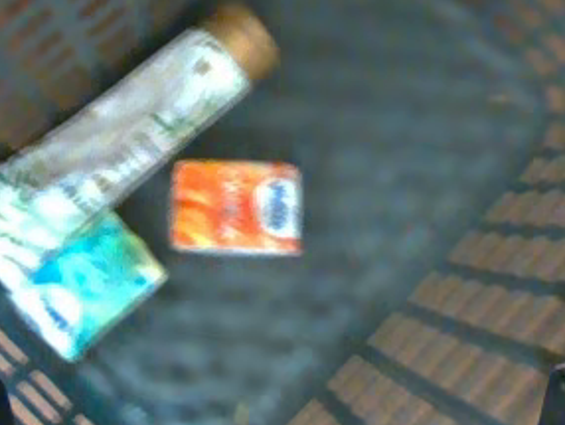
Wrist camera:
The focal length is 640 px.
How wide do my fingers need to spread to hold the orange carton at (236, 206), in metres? 0.081 m
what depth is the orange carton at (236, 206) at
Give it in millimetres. 397 mm
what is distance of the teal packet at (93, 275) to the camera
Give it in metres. 0.364 m
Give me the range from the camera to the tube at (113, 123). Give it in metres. 0.368 m
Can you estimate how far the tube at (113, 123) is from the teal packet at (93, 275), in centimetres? 8.7 cm
